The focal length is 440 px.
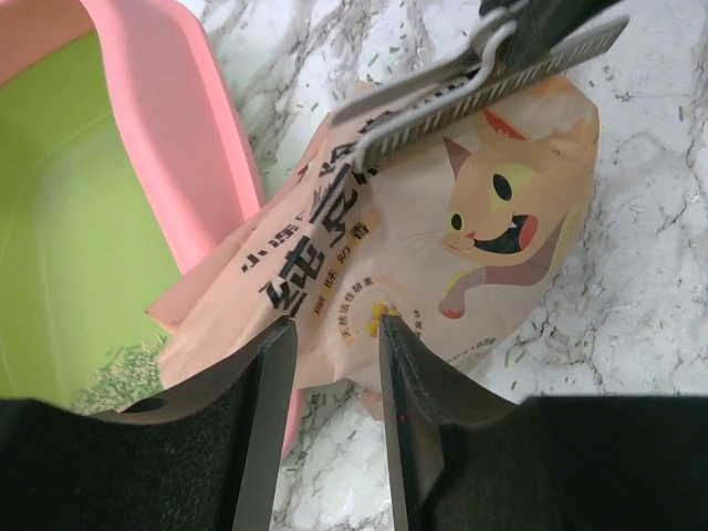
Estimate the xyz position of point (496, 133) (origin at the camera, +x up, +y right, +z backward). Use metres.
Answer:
(0.061, 0.061, -0.190)

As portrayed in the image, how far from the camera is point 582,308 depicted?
0.279 m

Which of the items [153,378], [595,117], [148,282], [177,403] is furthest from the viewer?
[148,282]

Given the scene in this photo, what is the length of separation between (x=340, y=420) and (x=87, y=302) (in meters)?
0.253

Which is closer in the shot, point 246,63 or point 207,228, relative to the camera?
point 207,228

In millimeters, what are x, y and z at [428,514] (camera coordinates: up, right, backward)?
(-40, 12, -71)

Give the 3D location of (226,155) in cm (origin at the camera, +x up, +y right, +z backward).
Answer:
(7.2, -8.2, -26.9)

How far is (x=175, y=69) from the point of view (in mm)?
264

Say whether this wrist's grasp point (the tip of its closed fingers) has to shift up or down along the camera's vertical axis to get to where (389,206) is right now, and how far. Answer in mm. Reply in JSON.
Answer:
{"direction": "up", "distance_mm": 45}

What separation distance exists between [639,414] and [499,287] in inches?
7.16

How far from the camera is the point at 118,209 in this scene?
390 millimetres

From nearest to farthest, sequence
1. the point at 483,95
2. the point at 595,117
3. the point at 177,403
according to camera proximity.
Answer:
the point at 177,403 → the point at 483,95 → the point at 595,117

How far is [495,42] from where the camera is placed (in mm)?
154

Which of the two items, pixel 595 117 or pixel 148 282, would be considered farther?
pixel 148 282

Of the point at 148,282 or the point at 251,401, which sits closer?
the point at 251,401

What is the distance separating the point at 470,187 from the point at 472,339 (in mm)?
73

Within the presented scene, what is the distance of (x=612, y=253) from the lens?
27.9 centimetres

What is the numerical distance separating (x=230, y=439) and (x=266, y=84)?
0.358 m

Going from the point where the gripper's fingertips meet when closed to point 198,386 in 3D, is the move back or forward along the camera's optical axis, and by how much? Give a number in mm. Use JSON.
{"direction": "back", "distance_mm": 64}

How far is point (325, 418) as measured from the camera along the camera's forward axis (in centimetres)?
31.5

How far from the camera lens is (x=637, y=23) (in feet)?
0.968

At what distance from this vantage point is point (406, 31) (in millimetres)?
342

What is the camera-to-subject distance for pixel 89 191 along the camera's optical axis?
403 mm

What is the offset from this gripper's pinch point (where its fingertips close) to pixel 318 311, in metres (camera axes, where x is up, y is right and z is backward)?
(0.002, -0.009, -0.030)

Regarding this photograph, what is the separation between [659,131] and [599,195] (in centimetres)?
5.6

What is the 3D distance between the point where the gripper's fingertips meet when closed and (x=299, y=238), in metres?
0.038

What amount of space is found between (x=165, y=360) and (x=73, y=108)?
1.073ft
